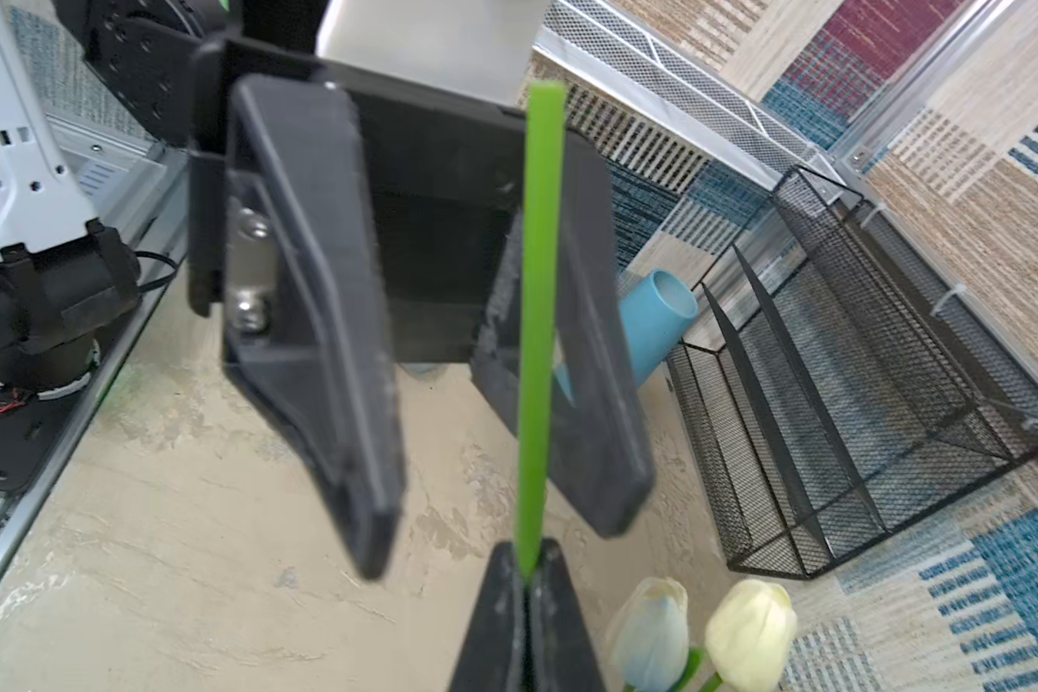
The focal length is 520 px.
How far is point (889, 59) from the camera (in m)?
0.659
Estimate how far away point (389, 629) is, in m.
0.436
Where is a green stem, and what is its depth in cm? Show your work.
Location: (544, 98)
Edges: (524, 579), (547, 82)
Span in pixels = sqrt((547 - 524)^2 + (579 - 82)^2) = 498 px
Actual span: about 7.3 cm
Depth = focal length * actual span / span in pixels = 520 * 7.3 / 498 = 7.6 cm
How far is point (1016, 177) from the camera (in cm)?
54.9
